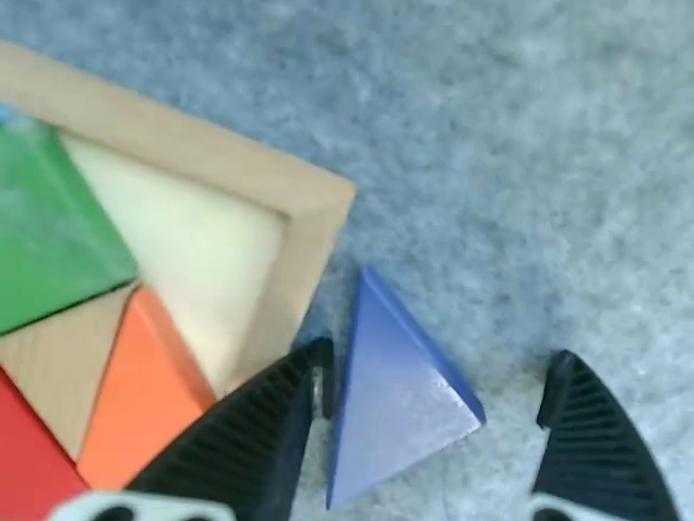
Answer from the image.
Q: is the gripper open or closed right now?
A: it's open
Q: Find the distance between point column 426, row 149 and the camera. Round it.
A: 10 centimetres
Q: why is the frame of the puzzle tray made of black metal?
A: it isn't black metal, the frame looks like light-coloured wood.
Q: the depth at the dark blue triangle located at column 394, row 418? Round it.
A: 11 centimetres
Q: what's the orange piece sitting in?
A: it's in the wooden tray, next to a plain wood-coloured piece.
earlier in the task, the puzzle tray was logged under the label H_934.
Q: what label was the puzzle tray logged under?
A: it was logged under H_934.
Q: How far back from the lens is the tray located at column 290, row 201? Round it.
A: 10 centimetres
